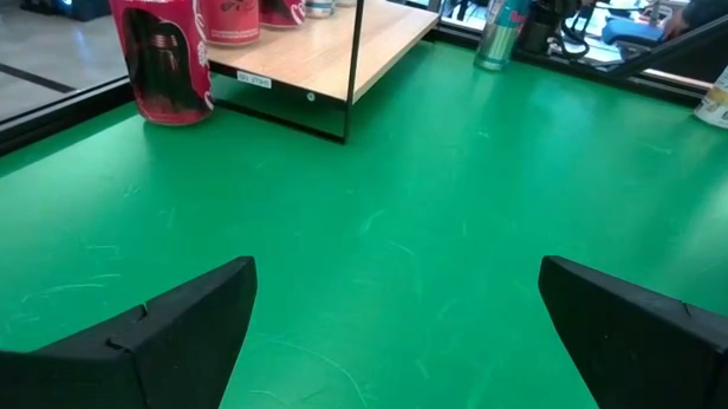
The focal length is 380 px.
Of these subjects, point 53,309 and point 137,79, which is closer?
point 53,309

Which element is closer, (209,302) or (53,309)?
(209,302)

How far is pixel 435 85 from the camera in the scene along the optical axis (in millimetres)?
519

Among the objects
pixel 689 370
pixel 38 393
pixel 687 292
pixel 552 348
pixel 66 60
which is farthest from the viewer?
pixel 66 60

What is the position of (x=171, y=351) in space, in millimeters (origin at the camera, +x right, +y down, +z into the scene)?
(-34, 26, 68)

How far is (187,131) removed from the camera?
348 mm

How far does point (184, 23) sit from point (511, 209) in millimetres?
303

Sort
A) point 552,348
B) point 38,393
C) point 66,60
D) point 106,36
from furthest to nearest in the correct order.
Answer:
1. point 106,36
2. point 66,60
3. point 552,348
4. point 38,393

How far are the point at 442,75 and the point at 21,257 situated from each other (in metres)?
0.507

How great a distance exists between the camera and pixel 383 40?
1.589 ft

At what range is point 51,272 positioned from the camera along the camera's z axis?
0.219 m

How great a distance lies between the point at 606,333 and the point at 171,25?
32.7 centimetres

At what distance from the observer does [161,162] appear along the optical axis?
0.308m

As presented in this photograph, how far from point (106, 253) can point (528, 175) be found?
35.7 cm

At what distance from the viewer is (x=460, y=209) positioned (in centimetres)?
31.9

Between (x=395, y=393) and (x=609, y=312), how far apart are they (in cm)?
13.9

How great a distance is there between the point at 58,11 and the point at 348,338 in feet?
10.384

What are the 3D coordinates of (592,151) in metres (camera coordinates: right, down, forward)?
(0.263, -0.060, 0.437)

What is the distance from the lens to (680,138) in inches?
19.85

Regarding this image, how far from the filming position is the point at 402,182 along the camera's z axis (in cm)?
33.5

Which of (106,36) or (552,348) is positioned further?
(106,36)

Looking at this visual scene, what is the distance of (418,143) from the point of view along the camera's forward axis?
1.287ft

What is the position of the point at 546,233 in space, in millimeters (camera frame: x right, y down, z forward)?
(149, 24, 310)
